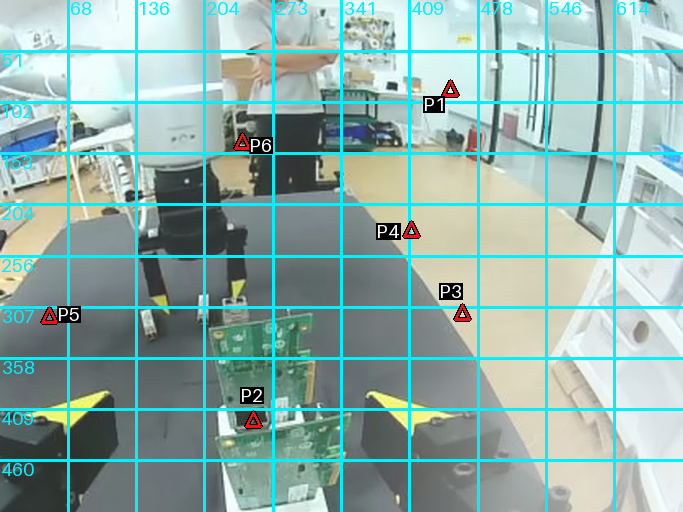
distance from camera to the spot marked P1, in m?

The distance between the lens and the spot marked P1 is 4.51 m.

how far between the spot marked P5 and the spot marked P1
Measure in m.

The distance from the spot marked P5 to the spot marked P1 is 5.31 m.

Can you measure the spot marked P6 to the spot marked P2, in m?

The spot marked P6 and the spot marked P2 are 3.36 m apart.

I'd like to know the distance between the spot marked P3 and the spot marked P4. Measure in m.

The vector from the spot marked P3 to the spot marked P4 has a length of 0.83 m.

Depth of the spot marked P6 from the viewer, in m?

The spot marked P6 is at a depth of 3.21 m.

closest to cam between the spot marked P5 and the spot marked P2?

Of the spot marked P2 and the spot marked P5, the one nearer the lens is the spot marked P2.

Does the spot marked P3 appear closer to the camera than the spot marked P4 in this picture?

Yes.

